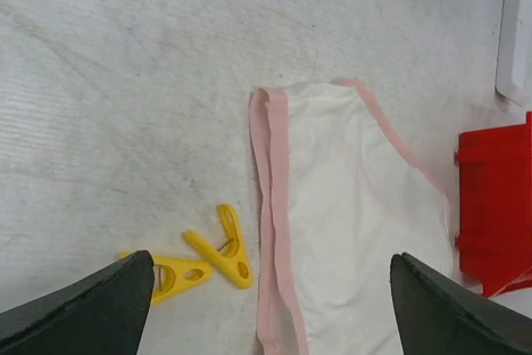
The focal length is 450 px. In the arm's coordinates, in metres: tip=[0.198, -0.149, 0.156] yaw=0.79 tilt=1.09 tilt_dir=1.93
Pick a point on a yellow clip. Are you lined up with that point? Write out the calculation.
Yellow clip: at (229, 261)
Spot straight below the gripper: (131, 248)
Error right in the picture ≈ 0.057 m
Error up in the picture ≈ -0.008 m
Picture right, in the arm's axes = (cos(yaw), sin(yaw)) = (cos(0.79), sin(0.79)) = (0.704, 0.710)
Picture up, in the arm's axes = (-sin(yaw), cos(yaw)) = (-0.710, 0.704)
Move = error right × picture right + error up × picture up = 0.057 × (0.704, 0.710) + (-0.008) × (-0.710, 0.704) = (0.046, 0.035) m
New position = tip + move = (0.198, -0.149) + (0.046, 0.035) = (0.244, -0.114) m
Length of the move = √(0.046² + 0.035²) = 0.058 m
Lined up (within 0.02 m)? 0.058 ≥ 0.02, so no
